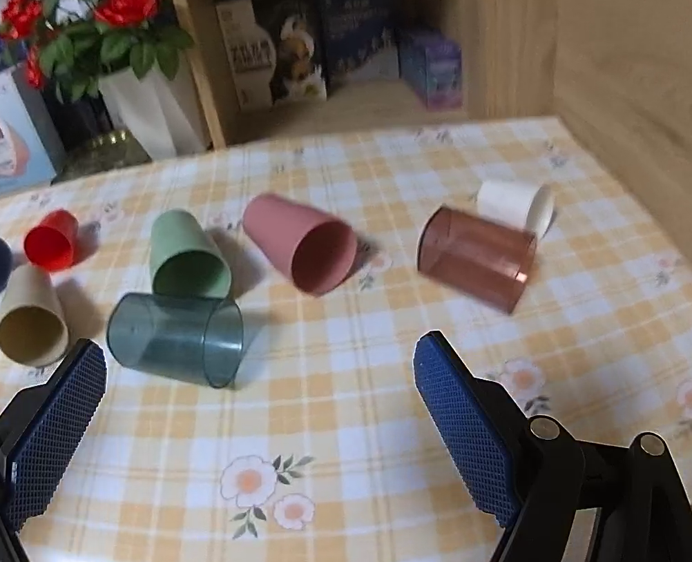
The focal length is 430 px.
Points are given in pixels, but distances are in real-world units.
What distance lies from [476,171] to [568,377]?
0.298 metres

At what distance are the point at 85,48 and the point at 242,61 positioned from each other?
33.1cm

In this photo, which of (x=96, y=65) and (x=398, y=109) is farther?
(x=398, y=109)

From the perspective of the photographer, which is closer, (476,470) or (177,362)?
(476,470)

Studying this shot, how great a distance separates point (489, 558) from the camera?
0.712 feet

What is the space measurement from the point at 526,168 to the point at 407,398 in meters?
0.360

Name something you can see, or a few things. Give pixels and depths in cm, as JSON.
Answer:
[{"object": "yellow checked table", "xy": [333, 430], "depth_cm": 29.1}]

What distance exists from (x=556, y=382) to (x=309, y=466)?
19.6 centimetres

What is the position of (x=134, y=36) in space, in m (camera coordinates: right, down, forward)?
(-0.258, -0.311, 0.427)

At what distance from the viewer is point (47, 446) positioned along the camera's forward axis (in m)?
0.070

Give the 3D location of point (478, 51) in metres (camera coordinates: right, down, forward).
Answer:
(0.219, -0.335, 0.561)

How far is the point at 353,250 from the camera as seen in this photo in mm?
385

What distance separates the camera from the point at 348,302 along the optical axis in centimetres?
37.6

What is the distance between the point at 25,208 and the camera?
54.0 centimetres

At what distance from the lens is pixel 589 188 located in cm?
47.3

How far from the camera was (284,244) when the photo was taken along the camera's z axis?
0.347 meters

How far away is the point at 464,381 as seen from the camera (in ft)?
0.321

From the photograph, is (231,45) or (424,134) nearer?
(424,134)
